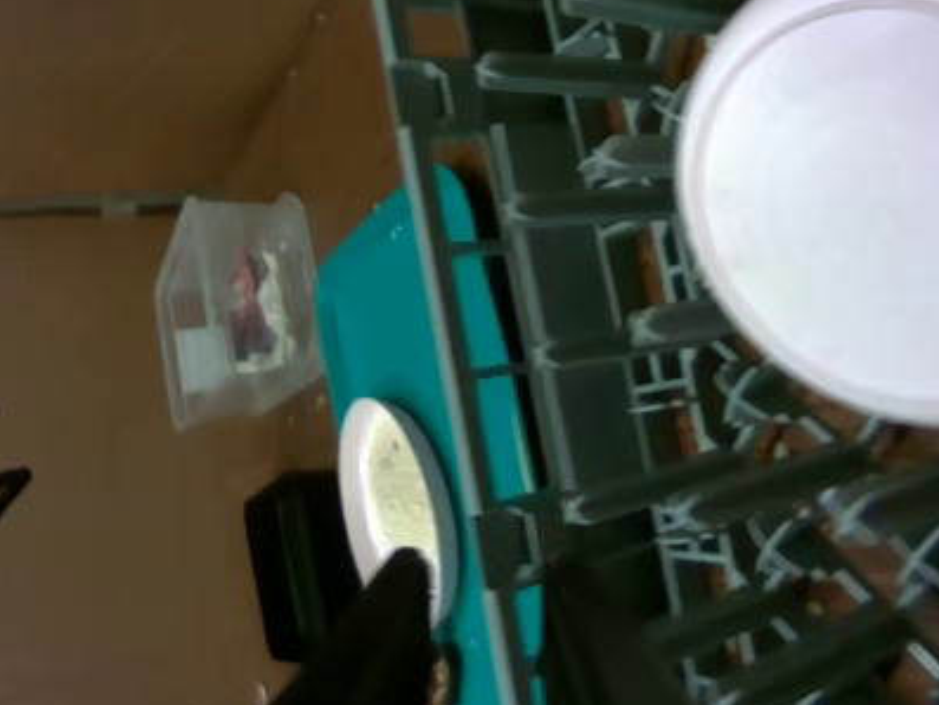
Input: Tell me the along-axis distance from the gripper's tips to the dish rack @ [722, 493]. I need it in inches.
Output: 3.9
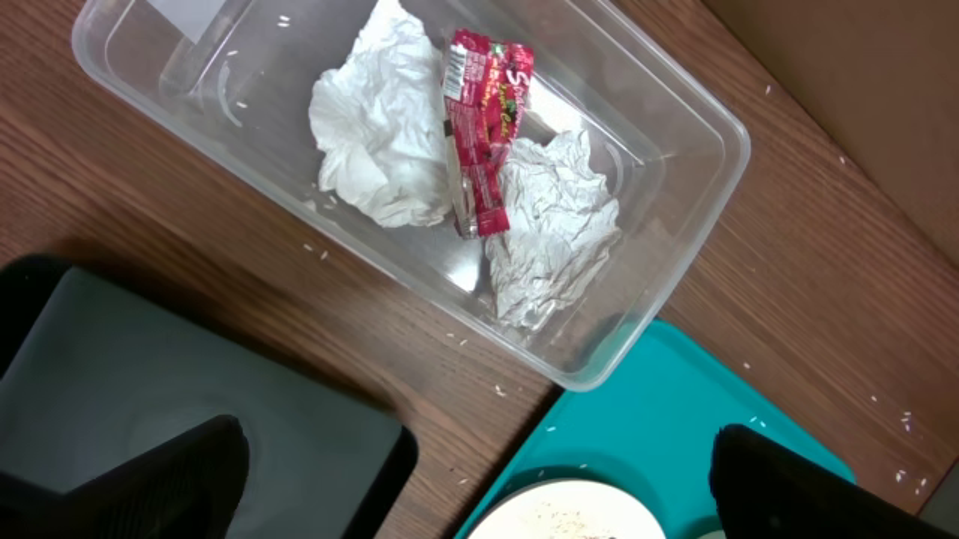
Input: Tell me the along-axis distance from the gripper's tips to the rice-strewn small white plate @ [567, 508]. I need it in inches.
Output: 7.7
